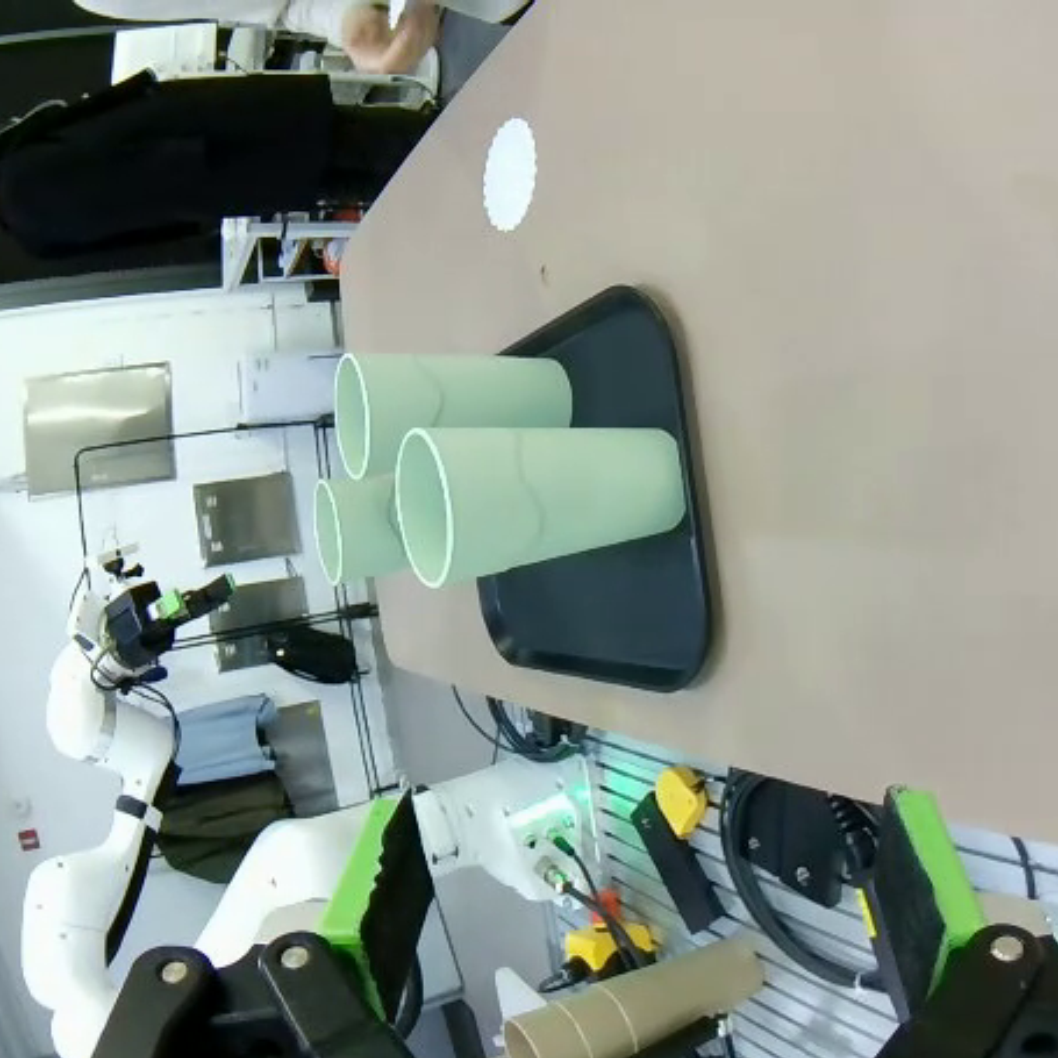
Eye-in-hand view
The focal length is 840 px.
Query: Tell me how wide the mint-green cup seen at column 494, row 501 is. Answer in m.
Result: 0.070 m.
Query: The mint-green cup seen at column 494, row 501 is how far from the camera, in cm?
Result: 42.4 cm.
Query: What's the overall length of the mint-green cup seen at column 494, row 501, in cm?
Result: 17.0 cm.
